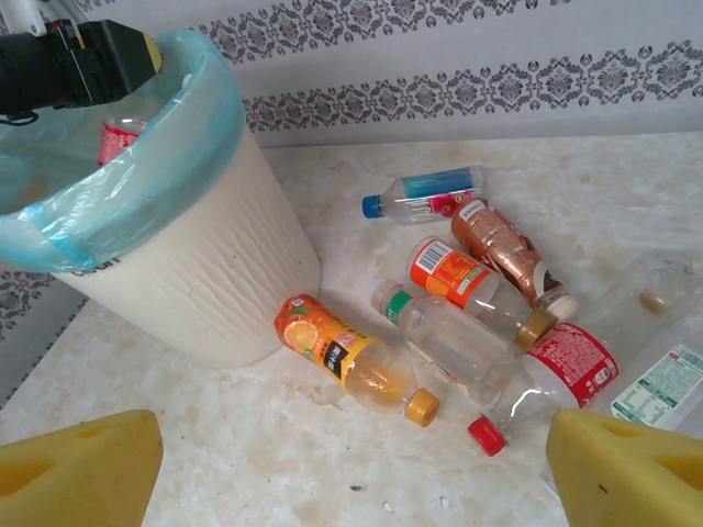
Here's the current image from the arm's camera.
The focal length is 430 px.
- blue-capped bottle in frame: Yes.
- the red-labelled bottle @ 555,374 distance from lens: 343 mm.
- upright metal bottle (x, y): Not in the image.
